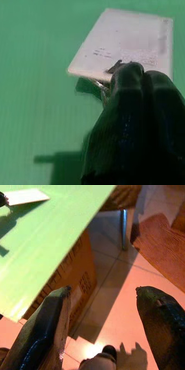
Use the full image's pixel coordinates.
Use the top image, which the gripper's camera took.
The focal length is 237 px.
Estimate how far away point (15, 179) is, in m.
0.128
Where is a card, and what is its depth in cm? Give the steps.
Pixel: (126, 41)
Edge pixels: (80, 45), (172, 47)
Apparent size = √((172 - 80)² + (47 - 45)²) = 92 px
Actual size ≈ 5.6 cm
Distance = focal length · actual size / apparent size = 237 · 5.6 / 92 = 14.4 cm
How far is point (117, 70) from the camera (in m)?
0.108
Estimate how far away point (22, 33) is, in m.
0.178
